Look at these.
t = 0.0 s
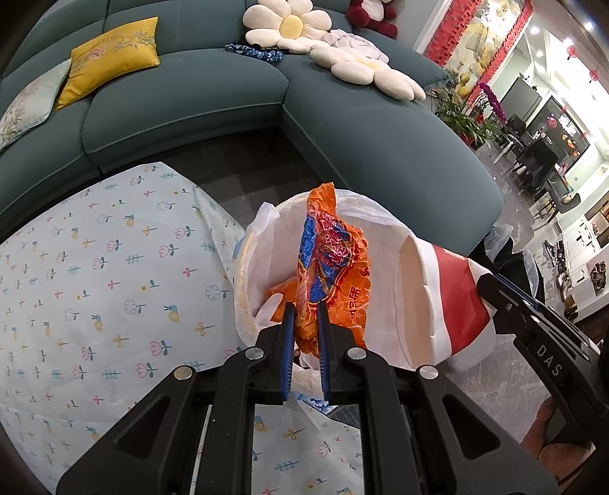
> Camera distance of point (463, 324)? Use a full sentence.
From the lens, point (463, 324) is about 13.7cm away.
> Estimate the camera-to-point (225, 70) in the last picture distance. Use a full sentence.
The distance from the camera to point (225, 70) in the last picture is 58.0cm.
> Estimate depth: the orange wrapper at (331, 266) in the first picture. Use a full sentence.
The estimated depth of the orange wrapper at (331, 266) in the first picture from the camera is 15.4cm.
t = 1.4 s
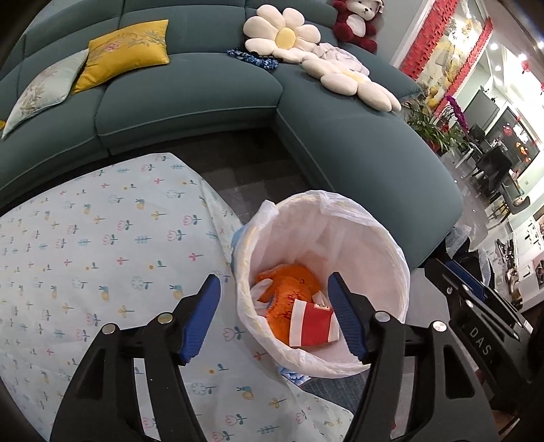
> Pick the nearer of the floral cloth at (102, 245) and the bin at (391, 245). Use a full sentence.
In this photo, of the floral cloth at (102, 245) and the bin at (391, 245), the one closer to the camera is the floral cloth.
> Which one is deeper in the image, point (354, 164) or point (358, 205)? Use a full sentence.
Of the pair point (358, 205) and point (354, 164), the one farther out is point (354, 164).
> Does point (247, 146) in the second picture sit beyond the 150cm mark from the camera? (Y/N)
N.
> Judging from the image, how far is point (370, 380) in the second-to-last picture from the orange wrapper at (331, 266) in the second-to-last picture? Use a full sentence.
The 3D distance between point (370, 380) in the second-to-last picture and the orange wrapper at (331, 266) in the second-to-last picture comes to 9.5cm.
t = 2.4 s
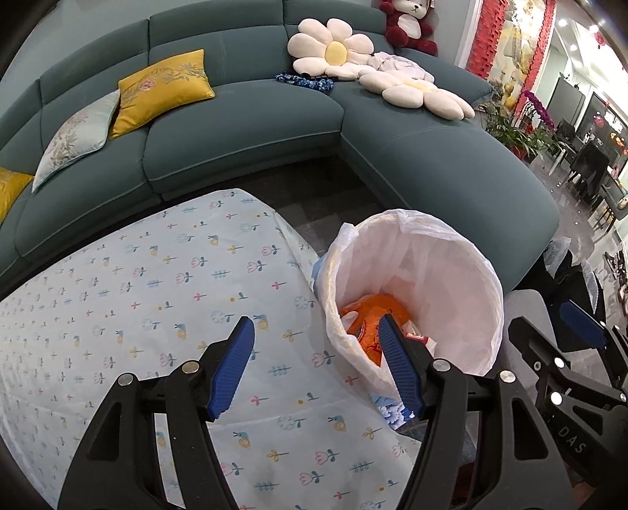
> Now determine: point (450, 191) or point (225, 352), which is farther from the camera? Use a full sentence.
From the camera's viewpoint, the farther of point (450, 191) and point (225, 352) is point (450, 191).
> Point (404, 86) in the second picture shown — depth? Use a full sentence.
The distance between the lens and point (404, 86) in the second picture shown is 93.1cm.
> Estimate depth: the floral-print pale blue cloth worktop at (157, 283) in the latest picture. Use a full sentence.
The estimated depth of the floral-print pale blue cloth worktop at (157, 283) in the latest picture from the camera is 27.3cm.
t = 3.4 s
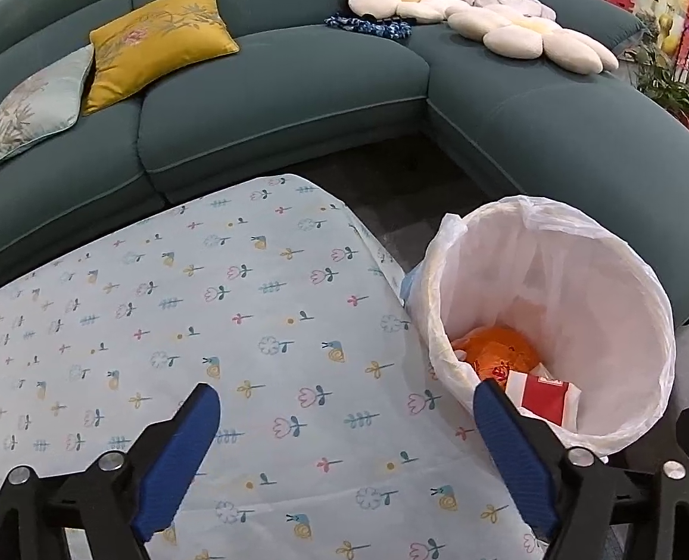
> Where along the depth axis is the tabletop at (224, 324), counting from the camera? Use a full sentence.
The tabletop at (224, 324) sits 29.9cm from the camera.
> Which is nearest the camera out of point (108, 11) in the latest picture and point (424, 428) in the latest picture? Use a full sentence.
For point (108, 11) in the latest picture versus point (424, 428) in the latest picture, closer to the camera is point (424, 428) in the latest picture.
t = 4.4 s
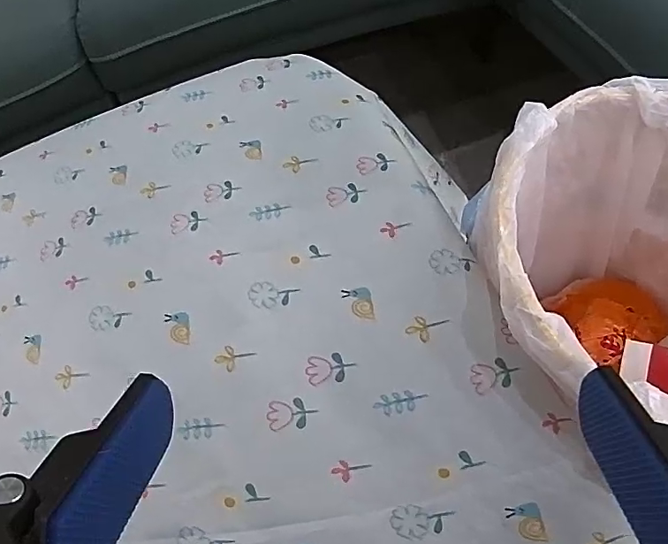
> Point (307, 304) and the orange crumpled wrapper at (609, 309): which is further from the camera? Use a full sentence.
Measured from the camera, the farther of point (307, 304) and the orange crumpled wrapper at (609, 309) is the orange crumpled wrapper at (609, 309).
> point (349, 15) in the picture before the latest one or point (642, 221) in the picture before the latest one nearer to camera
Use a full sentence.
Of point (349, 15) in the picture before the latest one and point (642, 221) in the picture before the latest one, nearest the camera position is point (642, 221) in the picture before the latest one.
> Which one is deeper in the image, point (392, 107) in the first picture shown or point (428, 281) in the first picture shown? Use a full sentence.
As for point (428, 281) in the first picture shown and point (392, 107) in the first picture shown, the farther away is point (392, 107) in the first picture shown.
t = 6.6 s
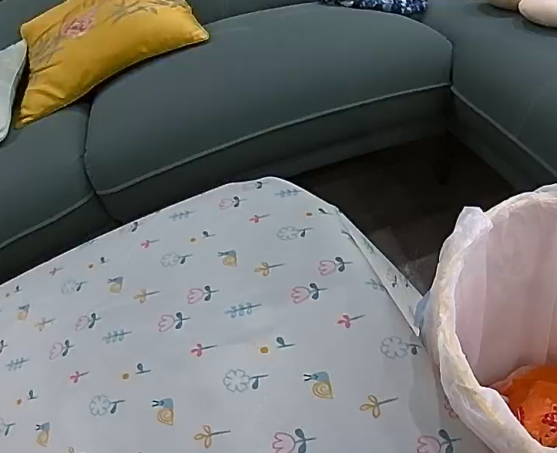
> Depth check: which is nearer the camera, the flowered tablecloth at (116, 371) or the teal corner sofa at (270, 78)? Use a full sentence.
For the flowered tablecloth at (116, 371) versus the teal corner sofa at (270, 78), closer to the camera is the flowered tablecloth.
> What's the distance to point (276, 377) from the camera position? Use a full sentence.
The distance between the lens and point (276, 377) is 27.6cm.
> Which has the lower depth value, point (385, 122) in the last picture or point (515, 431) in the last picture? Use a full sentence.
Of point (385, 122) in the last picture and point (515, 431) in the last picture, nearest the camera position is point (515, 431) in the last picture.
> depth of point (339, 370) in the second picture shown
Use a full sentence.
Point (339, 370) in the second picture shown sits 17.7cm from the camera.
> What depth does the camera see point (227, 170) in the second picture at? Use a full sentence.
Measured from the camera, point (227, 170) in the second picture is 93.0cm away.
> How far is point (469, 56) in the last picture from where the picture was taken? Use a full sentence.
The depth of point (469, 56) in the last picture is 81.2cm.
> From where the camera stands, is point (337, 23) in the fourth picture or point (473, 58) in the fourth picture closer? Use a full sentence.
Depth-wise, of point (337, 23) in the fourth picture and point (473, 58) in the fourth picture, the nearer is point (473, 58) in the fourth picture.
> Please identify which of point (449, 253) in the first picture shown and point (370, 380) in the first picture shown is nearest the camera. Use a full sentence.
In the comparison between point (449, 253) in the first picture shown and point (370, 380) in the first picture shown, the closer to the camera is point (370, 380) in the first picture shown.
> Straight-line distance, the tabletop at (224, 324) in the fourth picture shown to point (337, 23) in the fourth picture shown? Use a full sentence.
The estimated distance from point (337, 23) in the fourth picture shown to the tabletop at (224, 324) in the fourth picture shown is 99.1cm.
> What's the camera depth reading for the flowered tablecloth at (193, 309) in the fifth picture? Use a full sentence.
The depth of the flowered tablecloth at (193, 309) in the fifth picture is 29.4cm.
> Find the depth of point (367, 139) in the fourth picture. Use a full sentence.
From the lens, point (367, 139) in the fourth picture is about 91.8cm away.
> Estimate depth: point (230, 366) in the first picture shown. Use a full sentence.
The z-distance from the camera to point (230, 366) in the first picture shown is 7.1cm.
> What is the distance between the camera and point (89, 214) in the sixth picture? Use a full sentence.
The camera sees point (89, 214) in the sixth picture at a depth of 81.1cm.
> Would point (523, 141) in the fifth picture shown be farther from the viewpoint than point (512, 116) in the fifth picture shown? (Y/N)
N.
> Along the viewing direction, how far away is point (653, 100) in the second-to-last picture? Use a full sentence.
The camera sees point (653, 100) in the second-to-last picture at a depth of 30.8cm.
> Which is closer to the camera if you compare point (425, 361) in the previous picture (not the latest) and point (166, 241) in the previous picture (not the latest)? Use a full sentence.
For point (425, 361) in the previous picture (not the latest) versus point (166, 241) in the previous picture (not the latest), closer to the camera is point (425, 361) in the previous picture (not the latest).
